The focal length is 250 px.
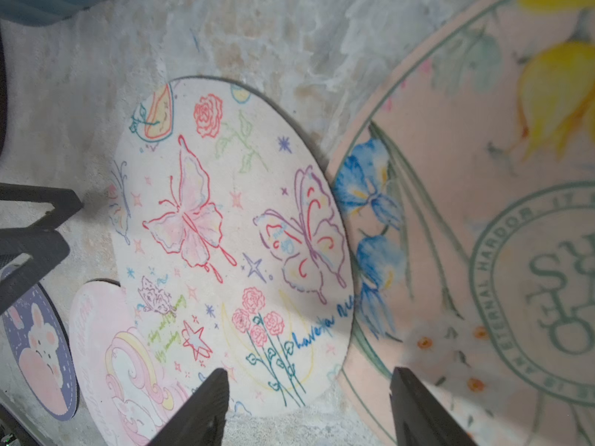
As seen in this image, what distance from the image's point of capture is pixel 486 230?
82 mm

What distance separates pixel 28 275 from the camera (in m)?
0.162

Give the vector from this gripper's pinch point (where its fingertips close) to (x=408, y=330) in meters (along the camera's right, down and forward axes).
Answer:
(0.039, -0.012, 0.006)

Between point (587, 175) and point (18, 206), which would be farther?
point (18, 206)

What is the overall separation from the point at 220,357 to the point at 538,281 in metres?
0.163

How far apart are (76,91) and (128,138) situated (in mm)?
66

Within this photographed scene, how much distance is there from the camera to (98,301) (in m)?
0.221

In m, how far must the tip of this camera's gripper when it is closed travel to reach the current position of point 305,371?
0.038

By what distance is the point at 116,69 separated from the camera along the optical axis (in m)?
0.168

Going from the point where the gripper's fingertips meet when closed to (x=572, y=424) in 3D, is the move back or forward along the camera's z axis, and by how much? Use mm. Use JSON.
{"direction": "back", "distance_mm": 17}

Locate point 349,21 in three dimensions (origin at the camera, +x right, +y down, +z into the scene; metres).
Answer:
(0.020, -0.071, 0.096)

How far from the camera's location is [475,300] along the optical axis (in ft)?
0.282

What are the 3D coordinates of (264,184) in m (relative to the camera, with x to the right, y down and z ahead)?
(-0.016, -0.017, 0.124)

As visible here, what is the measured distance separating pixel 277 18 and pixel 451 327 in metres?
0.138

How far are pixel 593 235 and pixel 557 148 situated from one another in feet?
0.086

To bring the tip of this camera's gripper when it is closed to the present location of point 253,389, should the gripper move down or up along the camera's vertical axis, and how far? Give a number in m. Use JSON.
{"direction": "down", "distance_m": 0.039}

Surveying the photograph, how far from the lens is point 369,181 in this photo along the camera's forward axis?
9.9cm

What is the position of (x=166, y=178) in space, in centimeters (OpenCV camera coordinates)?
(-8.0, -2.5, 15.9)

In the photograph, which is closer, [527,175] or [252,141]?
[527,175]

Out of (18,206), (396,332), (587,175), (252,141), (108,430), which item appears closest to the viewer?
(587,175)

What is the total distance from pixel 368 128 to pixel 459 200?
4.2 centimetres

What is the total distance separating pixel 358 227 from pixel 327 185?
0.022m

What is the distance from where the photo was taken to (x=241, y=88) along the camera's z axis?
0.124m

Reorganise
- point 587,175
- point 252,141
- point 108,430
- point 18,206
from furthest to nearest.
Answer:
point 18,206
point 108,430
point 252,141
point 587,175

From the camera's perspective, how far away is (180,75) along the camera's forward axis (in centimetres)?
14.2

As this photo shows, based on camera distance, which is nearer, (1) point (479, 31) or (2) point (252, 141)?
(1) point (479, 31)

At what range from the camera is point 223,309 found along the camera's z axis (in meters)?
0.151
